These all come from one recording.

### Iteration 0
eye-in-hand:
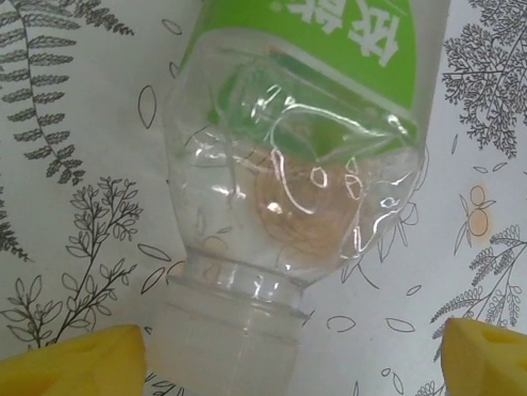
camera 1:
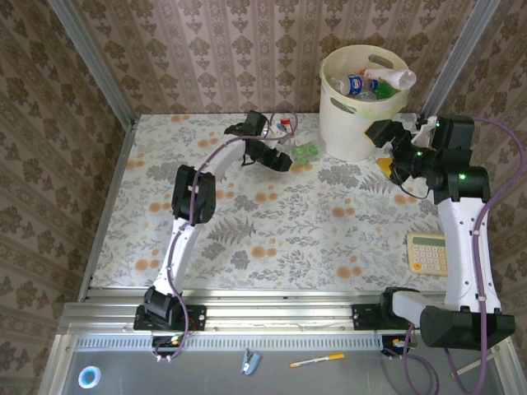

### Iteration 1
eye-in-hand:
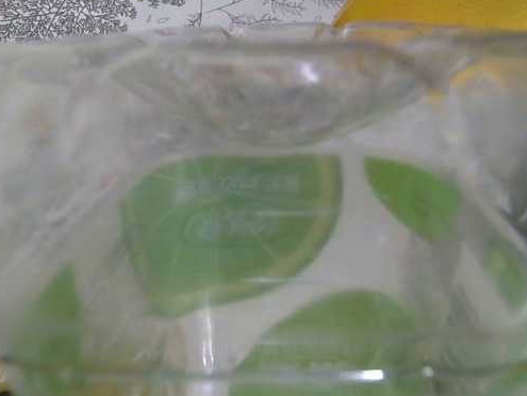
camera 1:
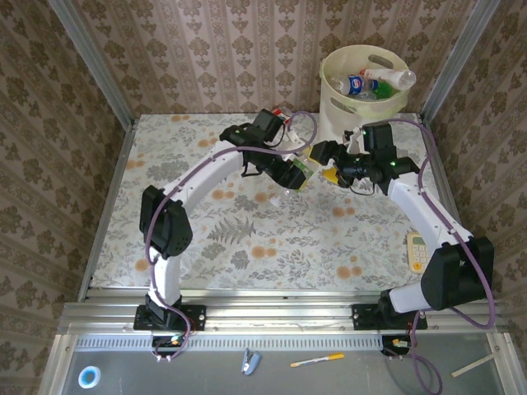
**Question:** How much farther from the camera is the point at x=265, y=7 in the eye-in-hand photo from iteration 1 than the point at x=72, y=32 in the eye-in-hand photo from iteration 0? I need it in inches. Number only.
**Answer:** 8.3

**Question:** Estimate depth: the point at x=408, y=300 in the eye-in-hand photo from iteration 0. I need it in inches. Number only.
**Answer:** 5.8

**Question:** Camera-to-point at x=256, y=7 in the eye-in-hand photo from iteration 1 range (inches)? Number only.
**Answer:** 12.7

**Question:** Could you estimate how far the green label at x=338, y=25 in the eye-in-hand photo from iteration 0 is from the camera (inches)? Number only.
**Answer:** 3.1

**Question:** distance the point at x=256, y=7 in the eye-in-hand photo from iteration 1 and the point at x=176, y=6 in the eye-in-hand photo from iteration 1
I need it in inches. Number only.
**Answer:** 2.5

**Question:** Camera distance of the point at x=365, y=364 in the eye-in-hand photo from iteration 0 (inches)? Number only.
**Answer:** 5.5

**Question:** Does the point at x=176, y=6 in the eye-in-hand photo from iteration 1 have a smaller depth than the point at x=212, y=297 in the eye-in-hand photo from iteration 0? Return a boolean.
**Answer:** false

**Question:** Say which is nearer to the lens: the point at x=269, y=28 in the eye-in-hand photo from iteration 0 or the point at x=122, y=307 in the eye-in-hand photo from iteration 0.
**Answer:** point at x=269, y=28 in the eye-in-hand photo from iteration 0

